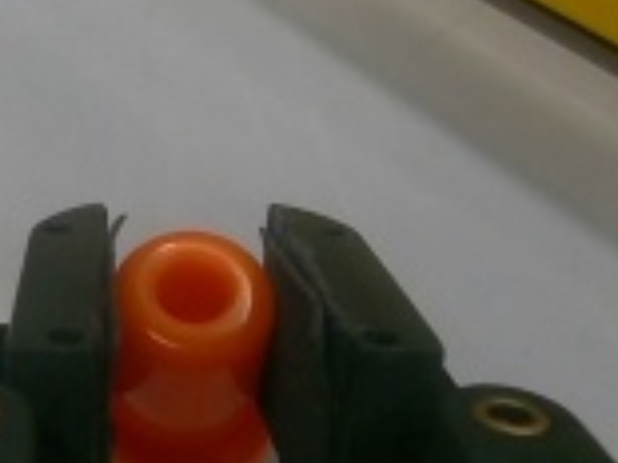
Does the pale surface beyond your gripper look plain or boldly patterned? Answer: It looks plain, with no bold pattern.
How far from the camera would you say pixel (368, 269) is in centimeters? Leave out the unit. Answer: 9.3
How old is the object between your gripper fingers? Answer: I can't tell its age from this photo.
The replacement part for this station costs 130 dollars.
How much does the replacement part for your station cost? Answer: The replacement part costs 130 dollars.
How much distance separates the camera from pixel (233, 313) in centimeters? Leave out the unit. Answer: 9.6
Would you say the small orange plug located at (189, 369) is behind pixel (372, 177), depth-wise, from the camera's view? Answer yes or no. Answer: No
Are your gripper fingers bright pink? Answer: No, my gripper fingers are dark.
